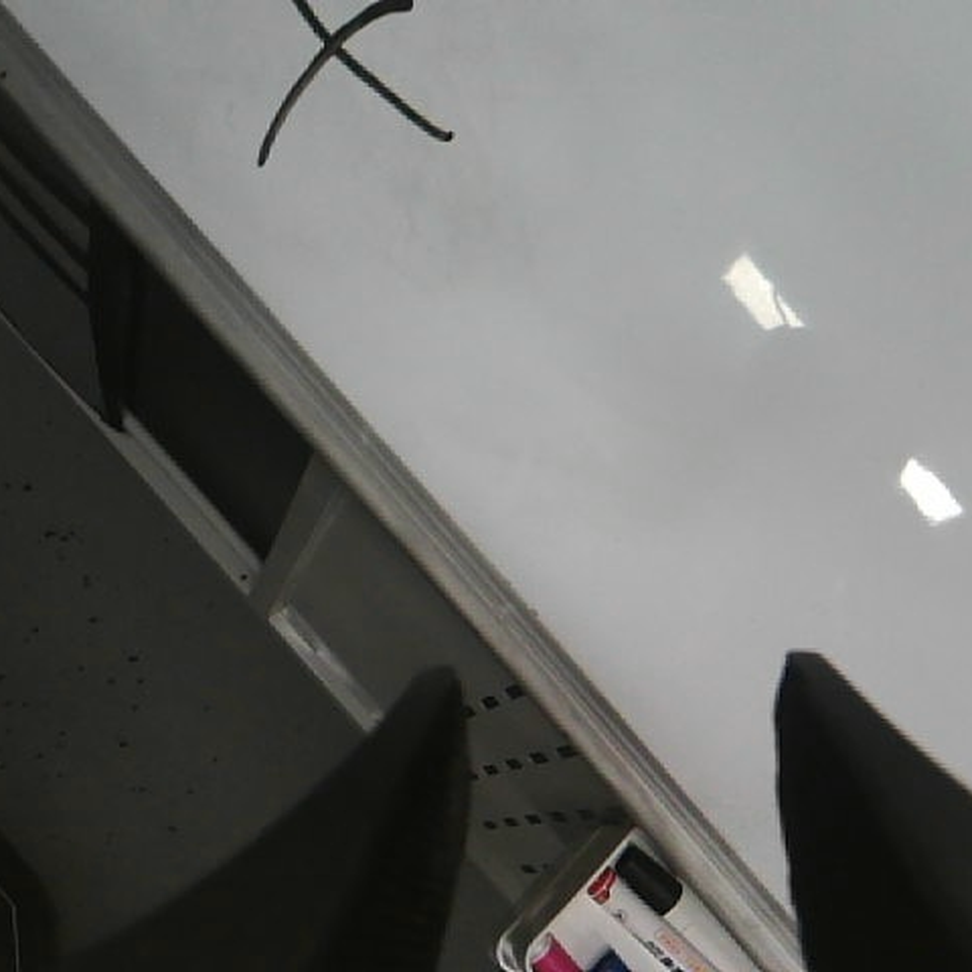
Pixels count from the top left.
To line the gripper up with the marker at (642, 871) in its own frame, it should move 0.9 cm right and 27.3 cm down.
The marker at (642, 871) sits 46.9 cm from the camera.
